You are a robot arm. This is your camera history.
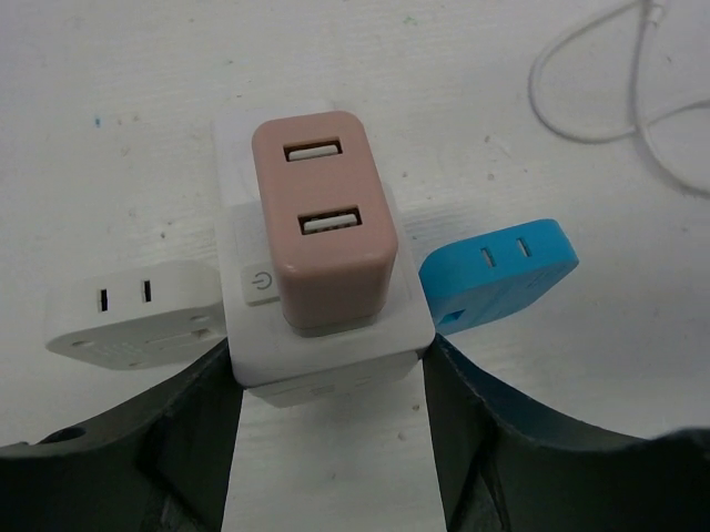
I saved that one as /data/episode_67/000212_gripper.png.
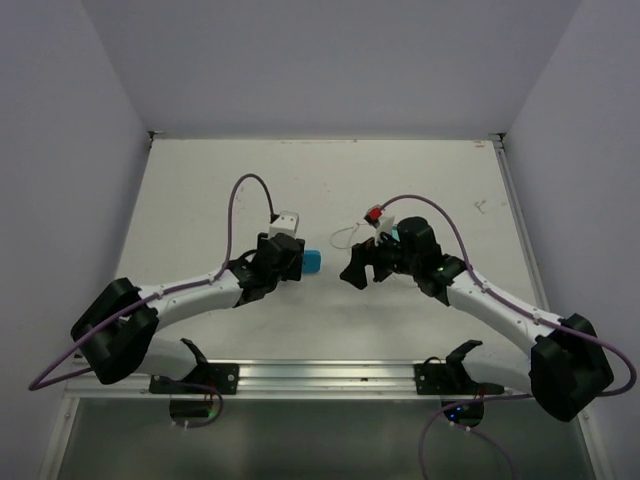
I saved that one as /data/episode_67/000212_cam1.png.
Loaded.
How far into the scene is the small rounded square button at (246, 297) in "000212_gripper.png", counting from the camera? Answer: approx. 122 millimetres
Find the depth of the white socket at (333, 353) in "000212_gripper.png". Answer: approx. 120 millimetres
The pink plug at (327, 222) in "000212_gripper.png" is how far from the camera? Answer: approx. 89 millimetres
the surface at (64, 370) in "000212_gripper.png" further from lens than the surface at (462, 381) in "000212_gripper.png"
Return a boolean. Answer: true
